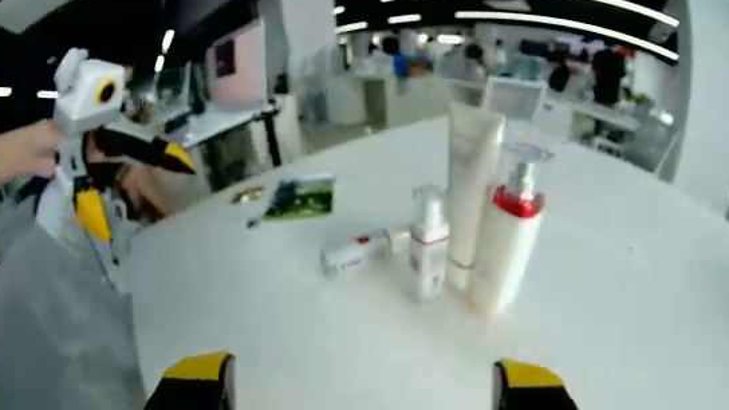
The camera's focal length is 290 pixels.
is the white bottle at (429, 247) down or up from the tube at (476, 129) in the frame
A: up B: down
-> B: down
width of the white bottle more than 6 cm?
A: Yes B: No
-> B: No
